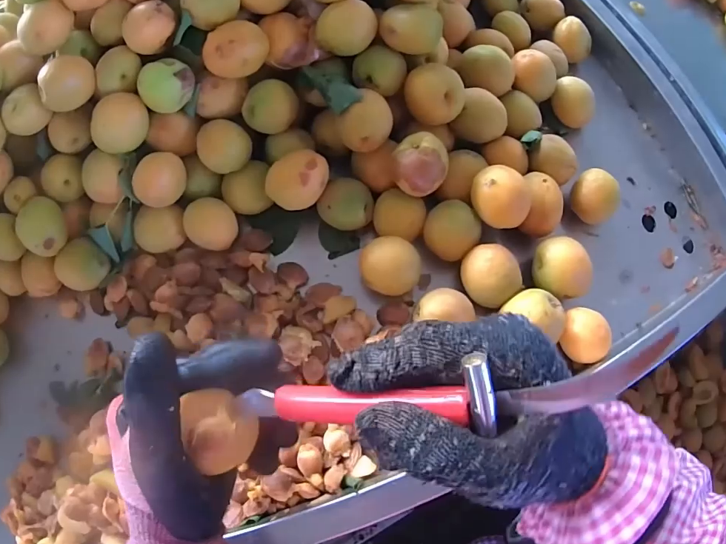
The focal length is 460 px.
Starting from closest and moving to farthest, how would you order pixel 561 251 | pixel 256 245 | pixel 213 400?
pixel 213 400
pixel 561 251
pixel 256 245

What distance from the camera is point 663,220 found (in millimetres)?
405

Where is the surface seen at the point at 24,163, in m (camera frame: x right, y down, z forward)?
(-0.311, -0.104, 0.330)

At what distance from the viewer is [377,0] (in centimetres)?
33.6

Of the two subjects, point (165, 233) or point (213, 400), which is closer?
point (213, 400)

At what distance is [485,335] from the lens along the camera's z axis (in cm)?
16.4

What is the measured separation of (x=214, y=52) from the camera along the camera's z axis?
0.304 metres

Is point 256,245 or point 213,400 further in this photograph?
point 256,245

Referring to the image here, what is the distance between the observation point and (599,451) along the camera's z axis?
171 mm

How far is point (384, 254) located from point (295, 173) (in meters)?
0.091

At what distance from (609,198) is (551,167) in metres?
0.064

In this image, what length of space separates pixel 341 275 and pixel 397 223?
6.5 cm

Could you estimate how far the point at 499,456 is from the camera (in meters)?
0.149

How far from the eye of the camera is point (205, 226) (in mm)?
360

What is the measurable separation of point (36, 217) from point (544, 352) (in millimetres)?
391

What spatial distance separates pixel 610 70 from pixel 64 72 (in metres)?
0.567

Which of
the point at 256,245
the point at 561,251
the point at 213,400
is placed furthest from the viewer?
the point at 256,245

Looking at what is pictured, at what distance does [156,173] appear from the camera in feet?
1.078

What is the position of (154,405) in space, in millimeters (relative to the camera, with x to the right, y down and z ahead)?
(-94, 62, 188)

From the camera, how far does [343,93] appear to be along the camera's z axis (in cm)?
32.9

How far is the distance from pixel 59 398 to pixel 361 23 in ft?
1.394

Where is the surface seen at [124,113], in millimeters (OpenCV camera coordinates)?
(-182, -126, 305)
